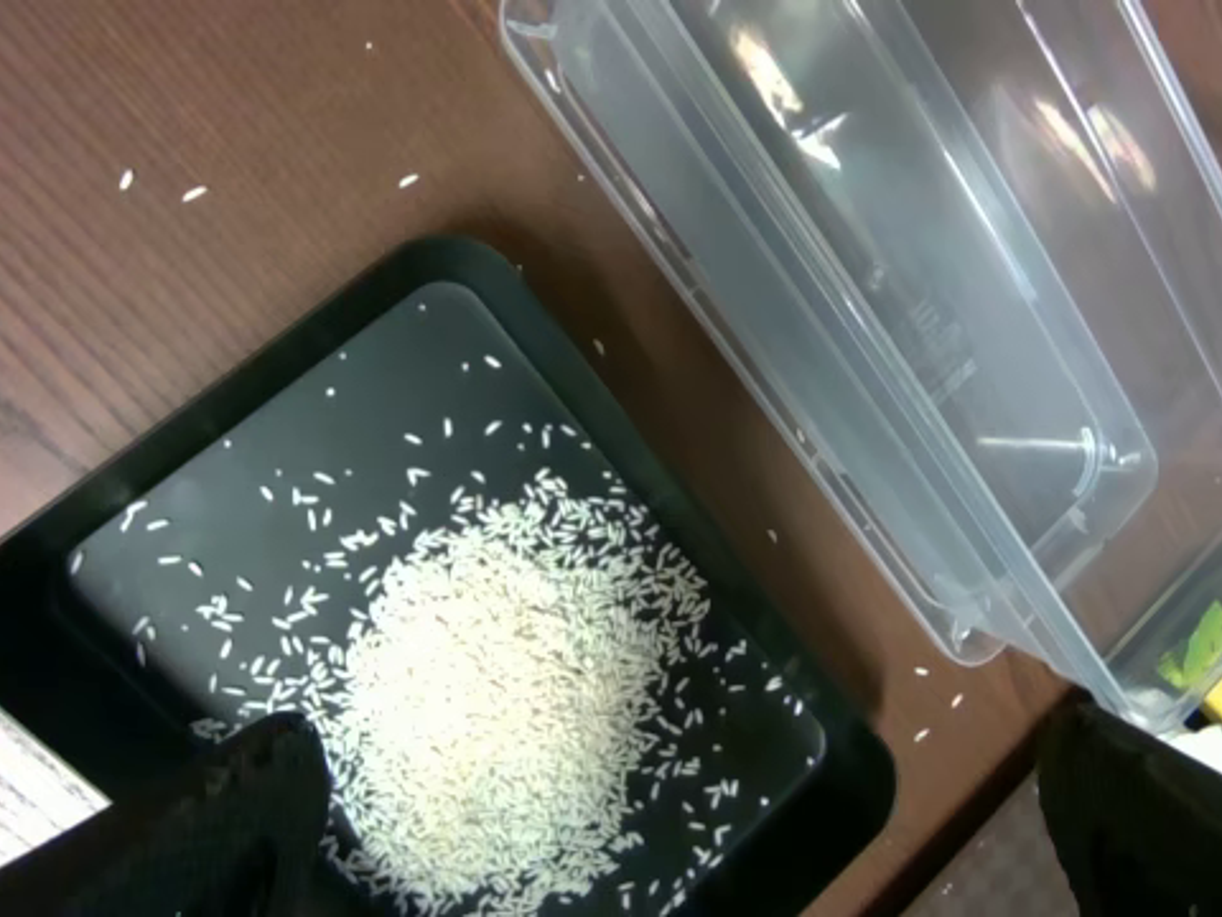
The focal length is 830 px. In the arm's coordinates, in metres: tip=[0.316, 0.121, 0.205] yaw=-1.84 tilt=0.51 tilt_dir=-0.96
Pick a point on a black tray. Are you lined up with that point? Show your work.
Black tray: at (49, 599)
Going straight down, the gripper lands at: (474, 513)
Offset right in the picture ~ -0.129 m
Offset up in the picture ~ -0.023 m
Picture right, in the arm's axes = (cos(yaw), sin(yaw)) = (cos(-1.84), sin(-1.84)) = (-0.266, -0.964)
Picture up, in the arm's axes = (-sin(yaw), cos(yaw)) = (0.964, -0.266)
Move = offset right * picture right + offset up * picture up = -0.129 * (-0.266, -0.964) + (-0.023) * (0.964, -0.266) = (0.012, 0.130) m
Target = tip + move = (0.316, 0.121) + (0.012, 0.130) = (0.328, 0.251) m
Distance to move = sqrt(0.012**2 + 0.130**2) = 0.131 m
Lined up (within 0.02 m)? 0.131 >= 0.02, so no
